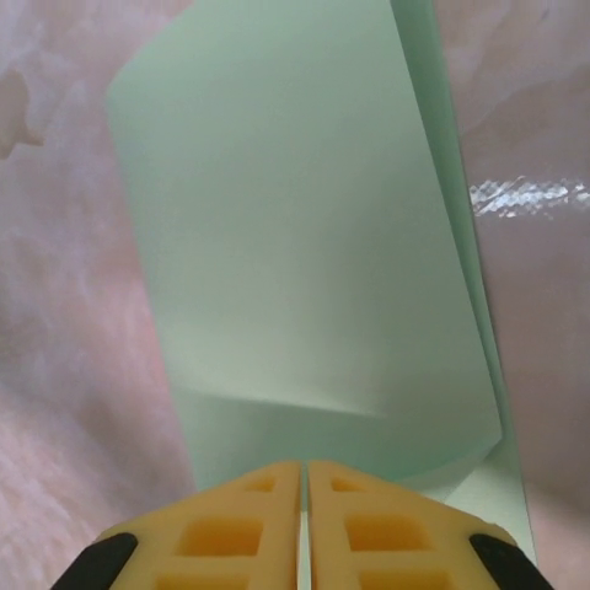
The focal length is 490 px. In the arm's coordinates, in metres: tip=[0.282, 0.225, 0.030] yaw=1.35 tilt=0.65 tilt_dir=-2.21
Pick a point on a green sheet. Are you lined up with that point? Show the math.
Green sheet: pixel (322, 320)
Spot straight below the gripper: (359, 438)
Offset right in the image ≈ -0.009 m
Offset up in the image ≈ 0.027 m
Image right, in the arm's axes = (cos(yaw), sin(yaw)) = (cos(1.35), sin(1.35)) = (0.219, 0.976)
Image up, in the arm's axes = (-sin(yaw), cos(yaw)) = (-0.976, 0.219)
Move = offset right · image right + offset up · image up = -0.009 · (0.219, 0.976) + 0.027 · (-0.976, 0.219) = (-0.028, -0.003) m
Goal = tip + move = (0.282, 0.225) + (-0.028, -0.003) = (0.254, 0.222) m
Distance to move = √((-0.028)² + (-0.003)²) = 0.028 m
Lined up (within 0.02 m)? 0.028 ≥ 0.02, so no
